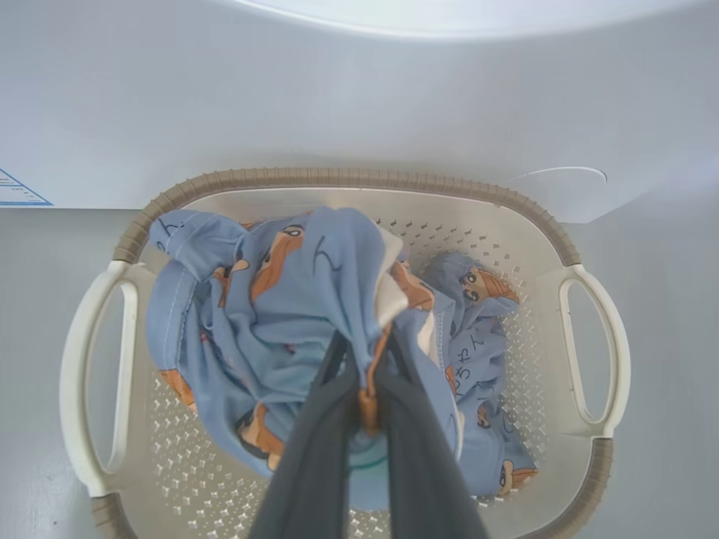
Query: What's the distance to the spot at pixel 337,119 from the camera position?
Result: I'd say 8.5 inches.
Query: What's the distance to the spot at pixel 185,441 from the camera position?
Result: I'd say 9.8 inches.
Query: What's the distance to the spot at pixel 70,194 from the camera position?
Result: I'd say 11.0 inches.
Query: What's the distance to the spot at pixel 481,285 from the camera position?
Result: I'd say 11.9 inches.
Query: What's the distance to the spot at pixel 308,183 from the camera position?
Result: I'd say 9.4 inches.
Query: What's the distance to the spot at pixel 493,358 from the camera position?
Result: I'd say 10.5 inches.
